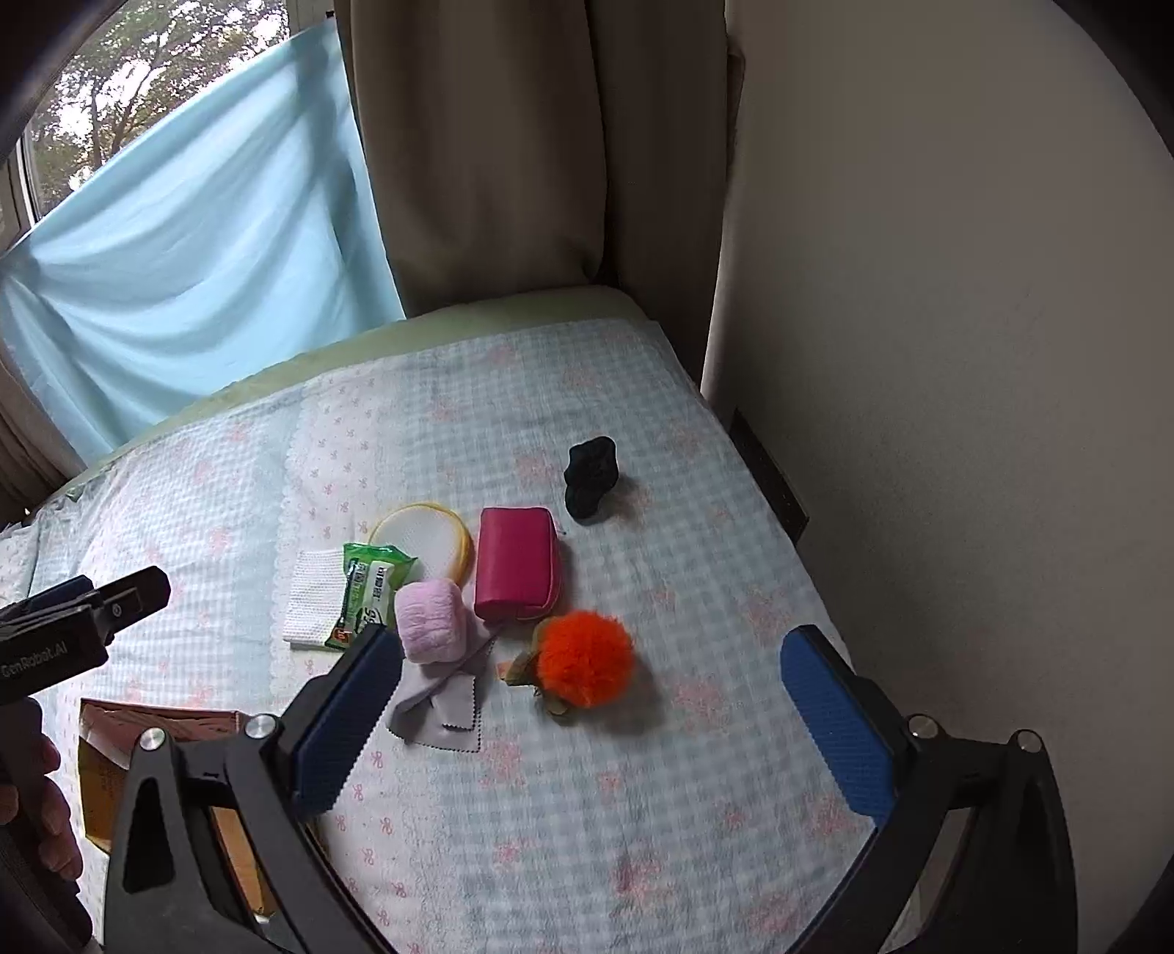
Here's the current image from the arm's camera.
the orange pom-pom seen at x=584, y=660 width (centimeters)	7.4
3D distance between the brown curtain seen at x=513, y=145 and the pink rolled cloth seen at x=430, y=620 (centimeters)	61.7
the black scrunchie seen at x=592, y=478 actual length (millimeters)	76
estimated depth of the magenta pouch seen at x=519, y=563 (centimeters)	37.6
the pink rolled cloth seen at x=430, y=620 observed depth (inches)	13.2
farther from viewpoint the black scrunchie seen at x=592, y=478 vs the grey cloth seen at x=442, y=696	black scrunchie
